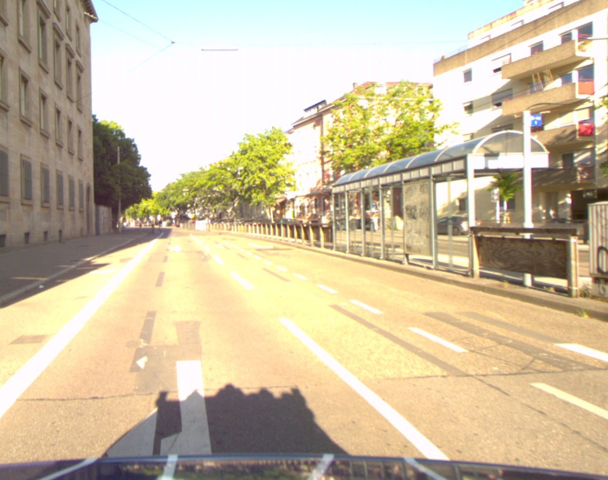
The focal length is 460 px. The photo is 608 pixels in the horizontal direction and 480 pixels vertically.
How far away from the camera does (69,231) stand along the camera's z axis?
28.4 meters

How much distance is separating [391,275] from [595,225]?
17.5 feet

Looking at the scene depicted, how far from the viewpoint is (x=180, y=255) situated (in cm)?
1963

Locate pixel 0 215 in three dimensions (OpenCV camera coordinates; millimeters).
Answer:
(-12557, -984, 16456)

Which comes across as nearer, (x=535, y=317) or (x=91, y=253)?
(x=535, y=317)

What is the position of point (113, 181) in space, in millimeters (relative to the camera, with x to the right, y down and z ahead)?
(-21049, -6391, 46960)

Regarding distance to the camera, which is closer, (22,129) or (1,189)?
(1,189)

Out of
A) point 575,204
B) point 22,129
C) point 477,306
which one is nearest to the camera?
point 477,306

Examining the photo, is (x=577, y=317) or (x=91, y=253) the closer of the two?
(x=577, y=317)

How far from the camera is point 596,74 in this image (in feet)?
119

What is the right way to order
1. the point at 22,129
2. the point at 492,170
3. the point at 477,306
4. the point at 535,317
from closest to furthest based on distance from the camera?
the point at 535,317 < the point at 477,306 < the point at 492,170 < the point at 22,129

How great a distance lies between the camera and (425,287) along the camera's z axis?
438 inches

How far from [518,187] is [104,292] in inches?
1407

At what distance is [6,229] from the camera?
17114mm

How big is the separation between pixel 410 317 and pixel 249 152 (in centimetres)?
5987

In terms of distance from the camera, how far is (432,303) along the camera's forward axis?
9246 mm

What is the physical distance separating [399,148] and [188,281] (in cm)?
3605

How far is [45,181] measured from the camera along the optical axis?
22592 millimetres

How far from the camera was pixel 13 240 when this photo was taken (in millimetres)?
17984

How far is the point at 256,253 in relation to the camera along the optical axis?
20532mm

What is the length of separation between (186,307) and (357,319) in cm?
303

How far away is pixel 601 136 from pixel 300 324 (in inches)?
1384

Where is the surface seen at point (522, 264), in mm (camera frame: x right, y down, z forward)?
(3556, 408, 9493)
